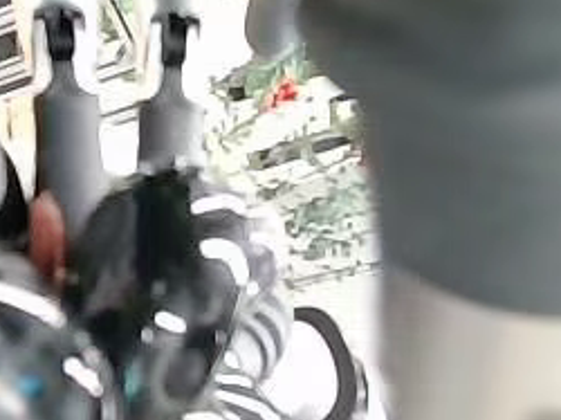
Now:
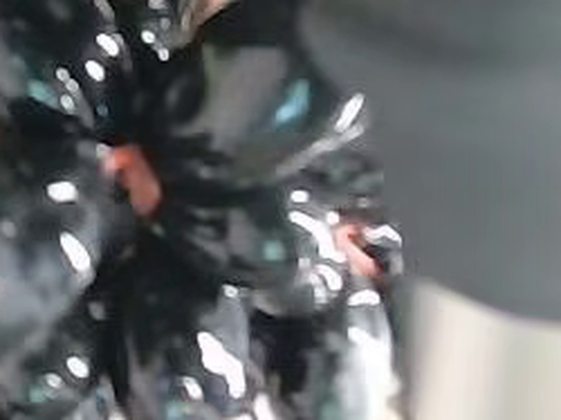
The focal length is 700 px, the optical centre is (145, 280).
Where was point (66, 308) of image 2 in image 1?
moved
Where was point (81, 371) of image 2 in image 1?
moved
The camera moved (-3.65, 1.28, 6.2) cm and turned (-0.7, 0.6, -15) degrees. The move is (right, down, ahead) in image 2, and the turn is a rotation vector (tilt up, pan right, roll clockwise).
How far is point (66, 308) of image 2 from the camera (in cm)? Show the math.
Same point in image 1: it moved, so can't triangulate
Depth ~ 8.9 cm
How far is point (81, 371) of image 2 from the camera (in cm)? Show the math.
Same point in image 1: it moved, so can't triangulate
Depth ~ 9.7 cm
